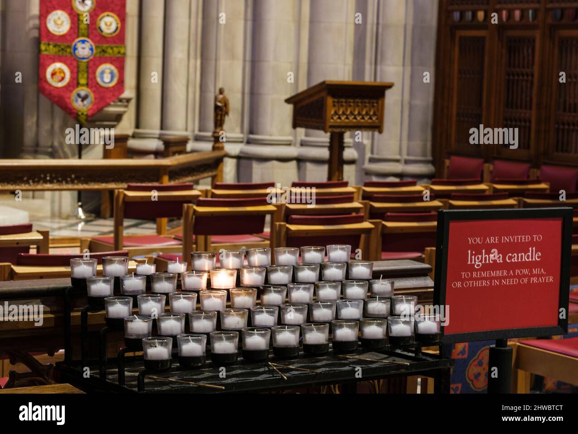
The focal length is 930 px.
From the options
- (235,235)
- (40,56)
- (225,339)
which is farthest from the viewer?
(40,56)

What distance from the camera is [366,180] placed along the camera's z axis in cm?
1270

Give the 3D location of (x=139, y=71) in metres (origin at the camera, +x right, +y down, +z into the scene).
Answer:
(-1.97, -1.91, 12.30)

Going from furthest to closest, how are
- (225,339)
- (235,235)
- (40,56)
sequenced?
1. (40,56)
2. (235,235)
3. (225,339)

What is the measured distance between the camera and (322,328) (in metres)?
2.78

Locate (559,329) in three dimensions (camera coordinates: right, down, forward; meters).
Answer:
(0.87, 0.36, 3.00)

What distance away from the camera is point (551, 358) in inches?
166

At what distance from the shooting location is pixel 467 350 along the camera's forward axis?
4385 mm

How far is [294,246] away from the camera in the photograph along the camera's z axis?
6.38 metres

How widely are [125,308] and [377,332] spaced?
76 cm

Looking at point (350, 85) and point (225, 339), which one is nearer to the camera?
point (225, 339)

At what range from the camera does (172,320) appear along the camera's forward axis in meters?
2.66

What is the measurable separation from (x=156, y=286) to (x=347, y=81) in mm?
5910

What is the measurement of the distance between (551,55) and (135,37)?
5.27 meters

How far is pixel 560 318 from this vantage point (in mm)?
2990

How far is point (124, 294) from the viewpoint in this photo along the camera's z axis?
9.60 feet

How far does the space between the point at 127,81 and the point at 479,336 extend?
32.7 feet

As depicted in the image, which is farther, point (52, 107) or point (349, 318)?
point (52, 107)

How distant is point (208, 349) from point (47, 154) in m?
9.15

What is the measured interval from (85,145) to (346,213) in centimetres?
568

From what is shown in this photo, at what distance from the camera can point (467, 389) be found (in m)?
4.46

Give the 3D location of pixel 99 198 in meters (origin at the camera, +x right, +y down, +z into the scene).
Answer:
(-2.37, -0.23, 11.71)

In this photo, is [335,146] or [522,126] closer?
[335,146]
